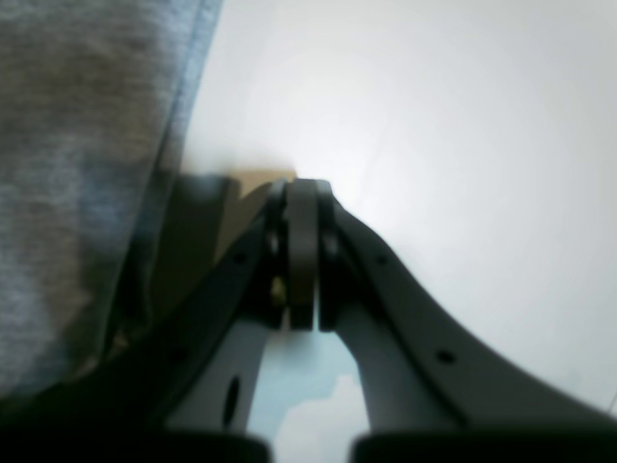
Q: Along the viewing direction, how far away is pixel column 130, row 164? No need to be exact.
A: 12 centimetres.
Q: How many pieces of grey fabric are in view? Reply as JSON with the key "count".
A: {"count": 1}
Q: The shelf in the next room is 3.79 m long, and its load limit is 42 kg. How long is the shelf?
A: 3.79 m
Q: Identify whichever of pixel column 109, row 317 and pixel column 533, row 239 lies farther from the camera.
A: The farther one is pixel column 533, row 239.
Q: Distance between pixel column 533, row 239 and the spot @ column 26, row 161 please
No need to be exact.
A: I get 19 centimetres.
Q: Quick one: the spot @ column 26, row 161 nearer the lens than pixel column 584, row 57? Reply YES or NO.
A: YES
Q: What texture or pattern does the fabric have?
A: Mottled, heathered grey
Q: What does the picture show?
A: A close view of a dark gripper over a pale, smooth surface, with some cloth at the left.
